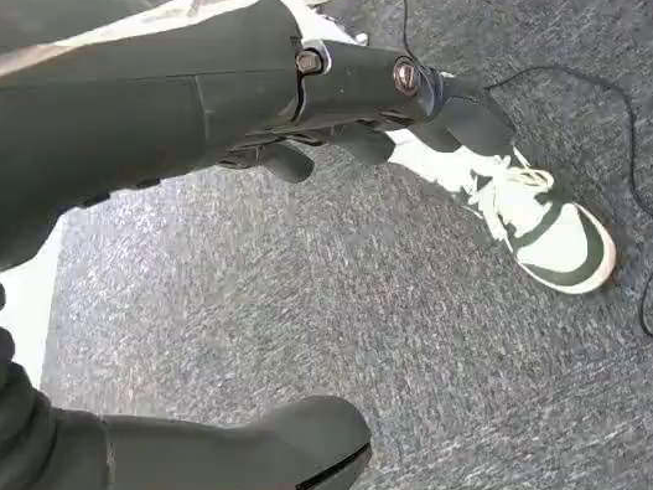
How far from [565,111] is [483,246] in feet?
0.687

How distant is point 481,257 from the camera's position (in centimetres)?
70.7

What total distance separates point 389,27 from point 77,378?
1.165 metres

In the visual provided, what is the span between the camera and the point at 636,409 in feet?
1.674

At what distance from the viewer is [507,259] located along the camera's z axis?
2.216 ft

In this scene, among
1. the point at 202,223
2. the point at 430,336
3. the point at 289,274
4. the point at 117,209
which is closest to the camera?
the point at 430,336

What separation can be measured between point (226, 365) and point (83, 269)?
0.860 meters

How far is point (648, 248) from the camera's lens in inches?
21.79

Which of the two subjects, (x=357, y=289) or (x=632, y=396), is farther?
(x=357, y=289)

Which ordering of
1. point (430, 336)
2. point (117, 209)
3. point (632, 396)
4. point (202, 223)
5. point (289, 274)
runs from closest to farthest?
point (632, 396)
point (430, 336)
point (289, 274)
point (202, 223)
point (117, 209)

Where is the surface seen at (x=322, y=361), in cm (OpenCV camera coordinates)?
(-0.5, 18.9, 85.8)

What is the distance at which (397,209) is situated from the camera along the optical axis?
0.849m

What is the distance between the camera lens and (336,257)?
3.002 feet

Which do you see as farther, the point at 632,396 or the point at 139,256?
the point at 139,256

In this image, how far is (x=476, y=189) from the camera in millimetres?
643

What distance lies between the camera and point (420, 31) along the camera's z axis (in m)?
0.956

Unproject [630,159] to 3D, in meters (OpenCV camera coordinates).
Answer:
(0.360, -0.102, 0.602)

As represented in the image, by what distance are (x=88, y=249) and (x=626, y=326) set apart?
157.2 cm

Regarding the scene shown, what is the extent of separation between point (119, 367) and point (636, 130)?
3.907 ft

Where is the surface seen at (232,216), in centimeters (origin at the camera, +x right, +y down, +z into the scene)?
(-20.3, -6.1, 119.0)

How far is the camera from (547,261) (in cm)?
58.9

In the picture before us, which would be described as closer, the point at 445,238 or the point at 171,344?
the point at 445,238

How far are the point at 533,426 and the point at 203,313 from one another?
0.750m
